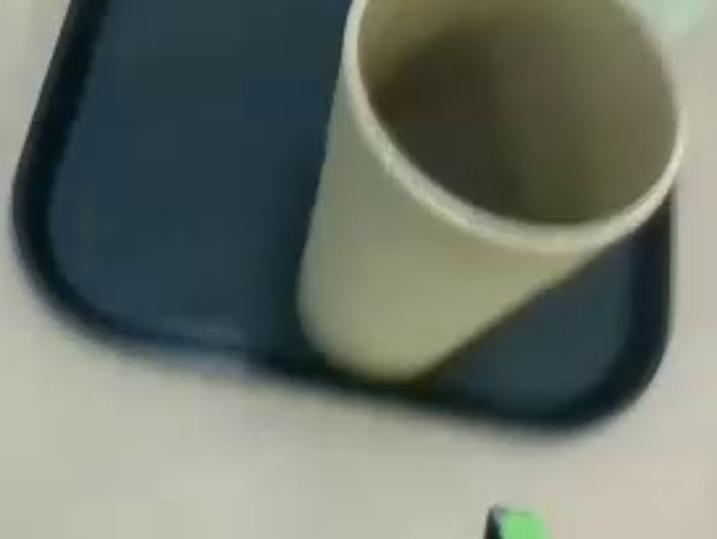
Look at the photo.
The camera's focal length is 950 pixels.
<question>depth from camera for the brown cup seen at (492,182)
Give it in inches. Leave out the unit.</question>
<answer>13</answer>
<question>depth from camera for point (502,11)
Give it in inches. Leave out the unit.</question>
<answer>10</answer>
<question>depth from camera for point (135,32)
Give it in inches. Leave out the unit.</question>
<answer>15</answer>
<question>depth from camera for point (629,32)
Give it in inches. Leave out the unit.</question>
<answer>9</answer>
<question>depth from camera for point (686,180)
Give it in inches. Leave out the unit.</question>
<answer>17</answer>
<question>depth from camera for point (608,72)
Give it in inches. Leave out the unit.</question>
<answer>10</answer>
